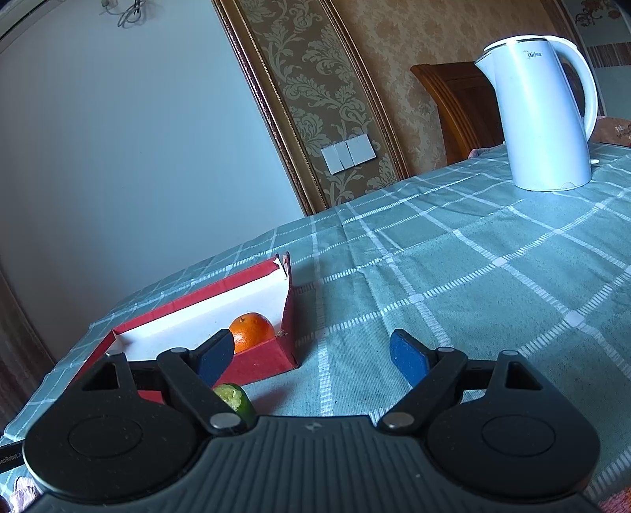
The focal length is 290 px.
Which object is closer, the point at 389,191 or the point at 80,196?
the point at 389,191

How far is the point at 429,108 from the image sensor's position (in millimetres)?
1006

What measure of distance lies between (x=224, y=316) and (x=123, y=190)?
765 millimetres

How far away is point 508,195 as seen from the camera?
1.172ft

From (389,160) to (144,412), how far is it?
1.029 m

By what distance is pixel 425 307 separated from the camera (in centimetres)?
22.9

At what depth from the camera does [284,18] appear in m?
0.741

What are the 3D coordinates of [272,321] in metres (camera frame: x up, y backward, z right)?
(-0.062, -0.310, -0.043)

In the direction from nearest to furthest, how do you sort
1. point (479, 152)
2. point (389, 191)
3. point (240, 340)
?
point (240, 340) < point (389, 191) < point (479, 152)

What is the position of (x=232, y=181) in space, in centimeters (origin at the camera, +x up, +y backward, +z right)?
(26.6, -90.8, -26.1)

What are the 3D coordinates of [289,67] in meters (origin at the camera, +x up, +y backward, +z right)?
(0.630, -0.795, -0.073)

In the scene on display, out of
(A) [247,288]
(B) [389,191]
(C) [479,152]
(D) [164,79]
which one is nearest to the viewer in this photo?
(A) [247,288]

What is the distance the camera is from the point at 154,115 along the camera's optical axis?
786 mm

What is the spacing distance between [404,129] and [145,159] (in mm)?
934

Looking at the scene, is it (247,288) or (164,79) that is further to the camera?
(164,79)

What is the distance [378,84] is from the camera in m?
0.930

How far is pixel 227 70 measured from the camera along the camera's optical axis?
79.5cm

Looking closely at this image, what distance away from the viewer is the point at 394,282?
0.932ft

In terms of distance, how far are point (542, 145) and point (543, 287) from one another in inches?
10.06

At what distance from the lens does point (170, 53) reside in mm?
732

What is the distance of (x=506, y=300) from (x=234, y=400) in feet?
0.693

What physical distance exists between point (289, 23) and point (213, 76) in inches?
12.49

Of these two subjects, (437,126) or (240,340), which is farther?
(437,126)
